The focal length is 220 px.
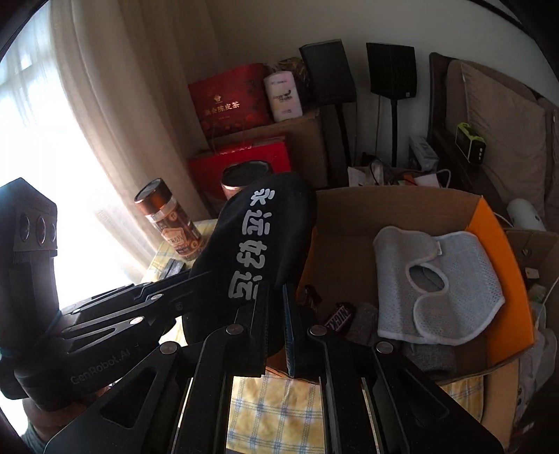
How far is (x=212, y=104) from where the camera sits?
1.838 ft

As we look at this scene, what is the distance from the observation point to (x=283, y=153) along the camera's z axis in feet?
1.859

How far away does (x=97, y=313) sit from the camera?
0.102m

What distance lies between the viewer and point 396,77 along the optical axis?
1.663ft

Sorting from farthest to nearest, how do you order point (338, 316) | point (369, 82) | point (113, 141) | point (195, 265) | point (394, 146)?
1. point (394, 146)
2. point (369, 82)
3. point (113, 141)
4. point (338, 316)
5. point (195, 265)

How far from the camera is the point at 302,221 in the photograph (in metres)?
0.146

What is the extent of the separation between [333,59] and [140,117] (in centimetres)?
56.4

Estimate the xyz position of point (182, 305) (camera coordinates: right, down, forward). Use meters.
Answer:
(-0.052, 0.042, 0.109)

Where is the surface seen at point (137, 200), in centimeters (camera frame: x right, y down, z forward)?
(-22.8, -5.1, 30.3)

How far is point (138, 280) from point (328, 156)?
918 mm

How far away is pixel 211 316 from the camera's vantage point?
0.131 metres

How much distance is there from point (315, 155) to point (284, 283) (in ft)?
2.009

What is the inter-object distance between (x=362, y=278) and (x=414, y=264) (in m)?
0.078

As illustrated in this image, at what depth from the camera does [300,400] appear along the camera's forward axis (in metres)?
0.190

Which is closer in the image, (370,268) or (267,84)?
(370,268)

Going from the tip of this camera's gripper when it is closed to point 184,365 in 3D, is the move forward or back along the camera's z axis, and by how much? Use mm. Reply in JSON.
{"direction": "back", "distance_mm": 68}

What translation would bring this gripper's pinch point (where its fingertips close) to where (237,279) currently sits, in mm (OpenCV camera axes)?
(-27, -4, 15)

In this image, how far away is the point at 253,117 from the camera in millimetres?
585

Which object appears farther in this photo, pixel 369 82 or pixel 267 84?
pixel 369 82

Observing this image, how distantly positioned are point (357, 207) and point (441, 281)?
0.554ft

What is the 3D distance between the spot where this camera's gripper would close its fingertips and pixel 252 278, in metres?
0.022

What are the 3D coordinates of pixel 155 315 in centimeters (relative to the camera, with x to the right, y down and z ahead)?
(-5.6, 3.9, 8.5)

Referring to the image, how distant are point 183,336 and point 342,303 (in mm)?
238

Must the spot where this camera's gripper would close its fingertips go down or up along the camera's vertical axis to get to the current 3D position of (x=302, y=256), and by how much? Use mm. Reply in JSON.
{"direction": "up", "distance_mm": 21}

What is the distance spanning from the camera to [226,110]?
1.871ft

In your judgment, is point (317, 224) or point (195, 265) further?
point (317, 224)

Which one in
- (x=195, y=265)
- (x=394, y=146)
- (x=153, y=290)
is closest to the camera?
(x=153, y=290)
